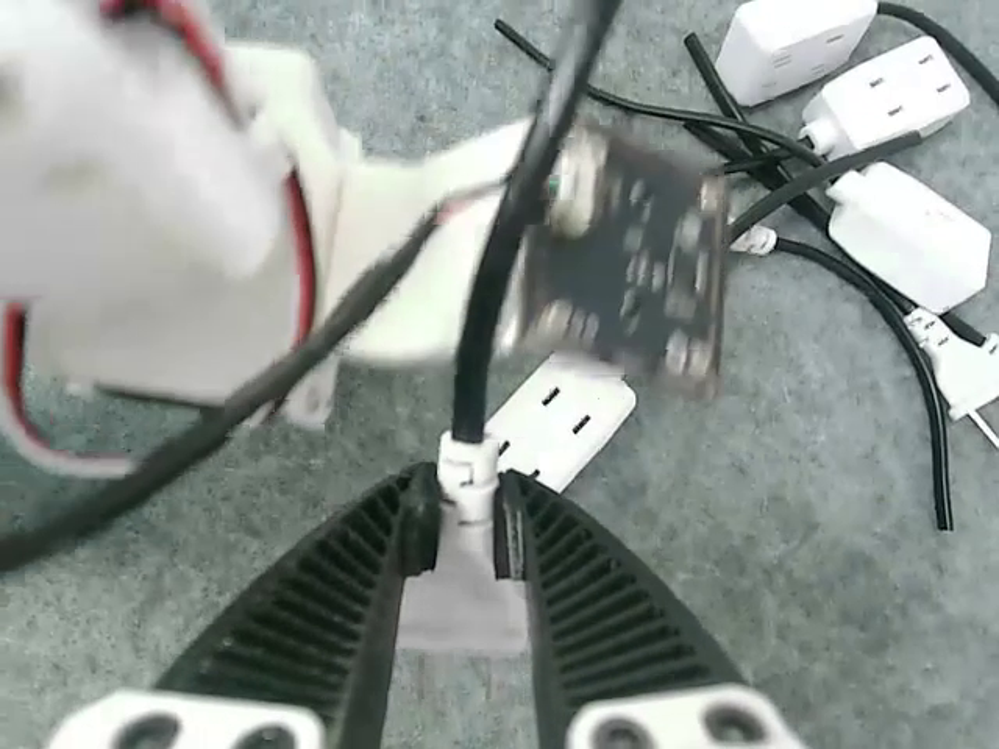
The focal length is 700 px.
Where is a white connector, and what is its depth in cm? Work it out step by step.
Position in the image: (903, 92)
Endpoints: (811, 141), (953, 70)
Apparent span = √((953 − 811)² + (141 − 70)²) = 159 px
True span ≈ 5.6 cm
Depth = focal length × true span / apparent span = 700 × 5.6 / 159 = 24.7 cm
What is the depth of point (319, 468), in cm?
21.9
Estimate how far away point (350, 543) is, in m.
0.10
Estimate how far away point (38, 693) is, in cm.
19.8
